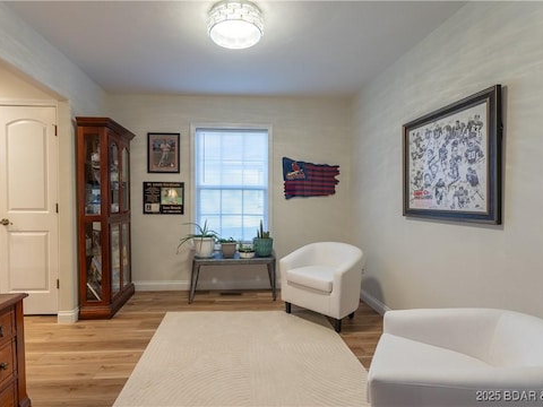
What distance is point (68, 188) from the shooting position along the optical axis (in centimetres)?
270

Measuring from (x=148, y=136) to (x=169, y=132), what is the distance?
0.84 feet

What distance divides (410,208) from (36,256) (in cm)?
353

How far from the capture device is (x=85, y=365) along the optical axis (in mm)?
2071

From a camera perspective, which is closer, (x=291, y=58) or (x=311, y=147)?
(x=291, y=58)

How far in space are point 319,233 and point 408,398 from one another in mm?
2949

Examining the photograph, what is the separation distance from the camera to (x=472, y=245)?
2.10 m

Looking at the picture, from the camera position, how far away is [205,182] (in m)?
3.84

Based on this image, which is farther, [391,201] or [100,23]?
[391,201]

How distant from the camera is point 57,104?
269 cm

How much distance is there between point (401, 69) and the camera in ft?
9.44

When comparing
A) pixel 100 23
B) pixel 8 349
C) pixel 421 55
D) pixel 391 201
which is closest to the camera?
pixel 8 349

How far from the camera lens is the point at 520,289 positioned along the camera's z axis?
1781 mm

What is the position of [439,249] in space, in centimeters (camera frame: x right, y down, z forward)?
(127, 35, 239)

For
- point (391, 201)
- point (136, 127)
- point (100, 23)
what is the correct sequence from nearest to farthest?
point (100, 23) < point (391, 201) < point (136, 127)

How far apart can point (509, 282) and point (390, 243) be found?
1.24m

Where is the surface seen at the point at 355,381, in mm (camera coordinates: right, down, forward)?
(537, 1151, 1982)

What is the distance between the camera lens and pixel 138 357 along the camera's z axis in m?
2.18

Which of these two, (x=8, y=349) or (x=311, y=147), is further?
(x=311, y=147)

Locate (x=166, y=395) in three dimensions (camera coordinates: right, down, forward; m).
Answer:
(-0.64, 1.16, 1.77)

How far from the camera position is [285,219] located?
3.95 metres

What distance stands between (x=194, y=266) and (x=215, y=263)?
25 cm

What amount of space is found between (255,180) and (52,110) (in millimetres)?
2303
